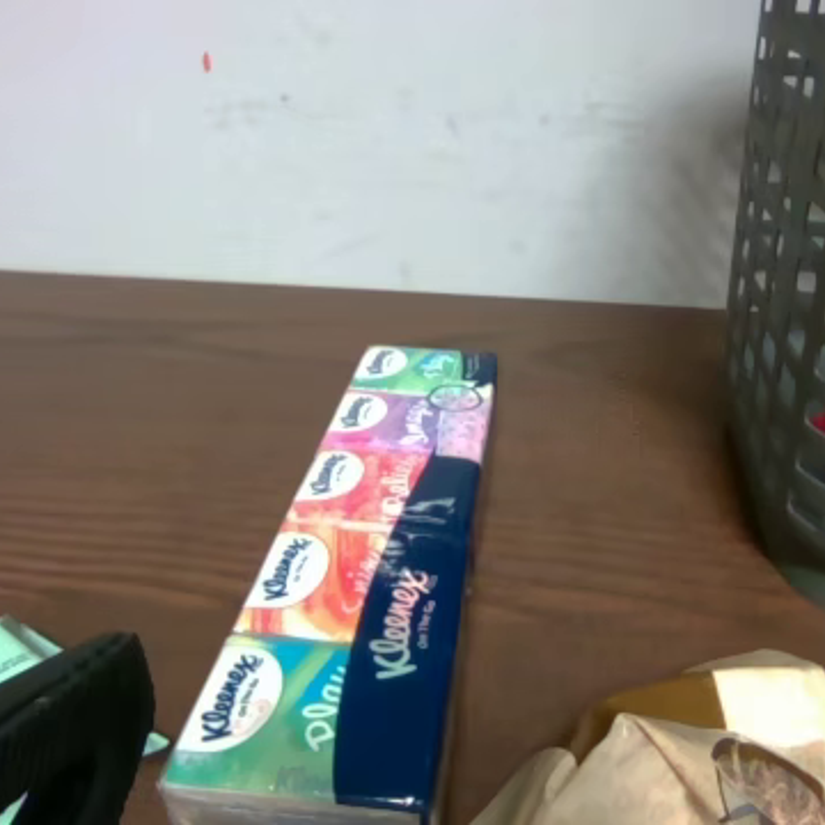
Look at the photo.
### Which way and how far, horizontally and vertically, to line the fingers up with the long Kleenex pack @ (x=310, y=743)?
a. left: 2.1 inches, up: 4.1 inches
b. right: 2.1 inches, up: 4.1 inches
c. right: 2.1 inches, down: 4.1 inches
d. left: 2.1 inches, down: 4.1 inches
d

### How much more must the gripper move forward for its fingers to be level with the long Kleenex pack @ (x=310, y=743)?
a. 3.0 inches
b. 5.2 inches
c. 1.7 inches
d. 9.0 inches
a

